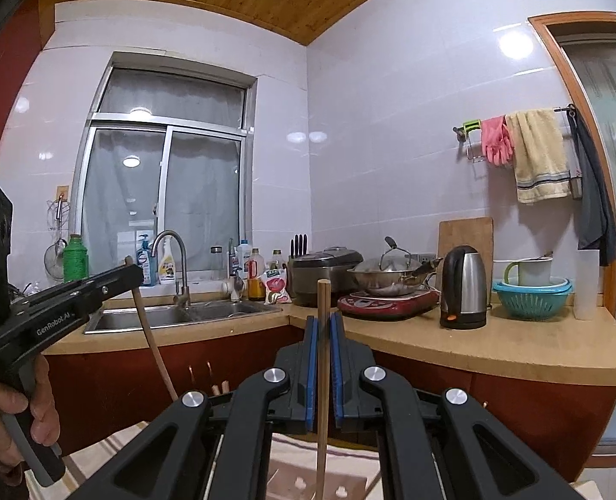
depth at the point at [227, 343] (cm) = 85.7
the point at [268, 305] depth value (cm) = 120.4
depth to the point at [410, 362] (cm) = 57.8
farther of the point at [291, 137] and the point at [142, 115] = point at [291, 137]
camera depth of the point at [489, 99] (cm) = 81.9
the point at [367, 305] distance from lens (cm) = 86.2
